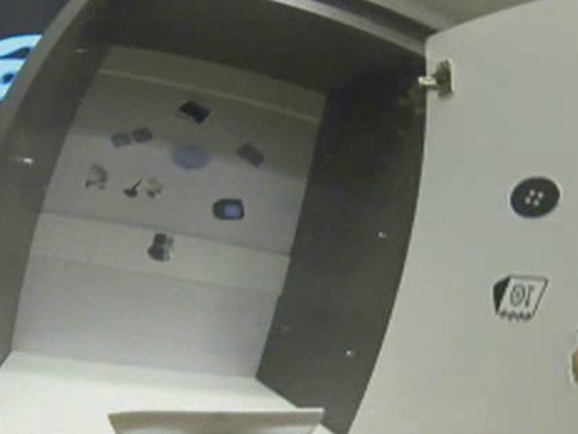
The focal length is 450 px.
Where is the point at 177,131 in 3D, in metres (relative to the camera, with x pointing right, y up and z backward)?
(-0.171, 0.162, -0.706)

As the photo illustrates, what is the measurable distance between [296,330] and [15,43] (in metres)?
0.84

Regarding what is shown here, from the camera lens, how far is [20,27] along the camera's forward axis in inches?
30.26

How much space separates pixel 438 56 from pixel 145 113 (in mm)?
445

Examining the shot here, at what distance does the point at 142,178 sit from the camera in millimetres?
677

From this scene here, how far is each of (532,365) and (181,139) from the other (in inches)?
23.84

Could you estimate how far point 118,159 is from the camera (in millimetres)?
663

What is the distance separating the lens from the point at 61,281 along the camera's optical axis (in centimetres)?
60.1

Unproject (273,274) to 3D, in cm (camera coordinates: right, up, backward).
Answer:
(-2.6, -10.9, -75.2)

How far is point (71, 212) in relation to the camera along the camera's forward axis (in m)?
0.62

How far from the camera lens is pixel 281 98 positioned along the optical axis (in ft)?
2.56

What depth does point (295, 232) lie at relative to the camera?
0.77 meters

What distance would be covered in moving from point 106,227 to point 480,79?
549 millimetres

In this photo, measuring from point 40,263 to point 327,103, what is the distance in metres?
0.55

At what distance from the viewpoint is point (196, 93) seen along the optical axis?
0.72m

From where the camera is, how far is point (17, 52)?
0.76 m

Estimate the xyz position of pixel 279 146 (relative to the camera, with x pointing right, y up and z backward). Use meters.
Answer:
(-0.012, 0.139, -0.774)

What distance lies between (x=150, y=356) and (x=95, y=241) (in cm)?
22.5
